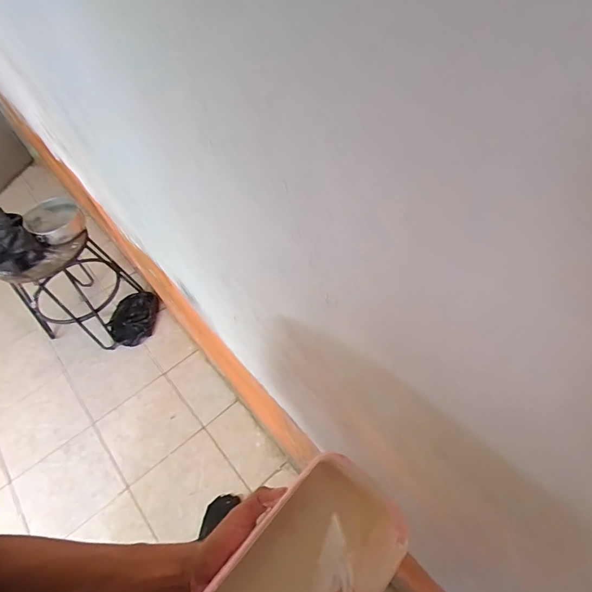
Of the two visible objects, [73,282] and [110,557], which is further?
[73,282]

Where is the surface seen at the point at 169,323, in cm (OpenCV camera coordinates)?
(-57.1, 12.8, 177.8)

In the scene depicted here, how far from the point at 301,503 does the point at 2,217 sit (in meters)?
1.458

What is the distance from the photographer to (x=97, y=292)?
1.962 meters

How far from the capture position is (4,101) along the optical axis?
2.032m

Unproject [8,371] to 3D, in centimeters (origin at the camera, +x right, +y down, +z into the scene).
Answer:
(-125.3, 33.5, 173.6)

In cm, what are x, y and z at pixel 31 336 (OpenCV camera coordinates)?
(-118.1, 18.6, 177.4)

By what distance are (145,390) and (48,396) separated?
39.9cm

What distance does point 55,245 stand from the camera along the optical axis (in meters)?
1.399

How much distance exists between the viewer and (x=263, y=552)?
0.378 metres

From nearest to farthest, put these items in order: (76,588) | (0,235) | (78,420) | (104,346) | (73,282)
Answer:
(76,588), (0,235), (78,420), (104,346), (73,282)

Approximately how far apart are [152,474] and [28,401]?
0.672 metres

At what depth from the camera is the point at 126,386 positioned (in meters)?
1.618

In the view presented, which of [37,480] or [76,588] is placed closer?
[76,588]

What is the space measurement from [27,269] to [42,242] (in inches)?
4.31

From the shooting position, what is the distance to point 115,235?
1.709 meters

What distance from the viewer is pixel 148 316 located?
1.796 meters

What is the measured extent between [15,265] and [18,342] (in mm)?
607

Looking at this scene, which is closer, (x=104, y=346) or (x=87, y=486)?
(x=87, y=486)

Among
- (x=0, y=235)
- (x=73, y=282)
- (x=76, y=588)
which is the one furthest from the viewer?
(x=73, y=282)

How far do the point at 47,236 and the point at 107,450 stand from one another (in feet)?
2.627

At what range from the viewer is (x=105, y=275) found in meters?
1.929

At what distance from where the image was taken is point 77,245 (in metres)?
1.425
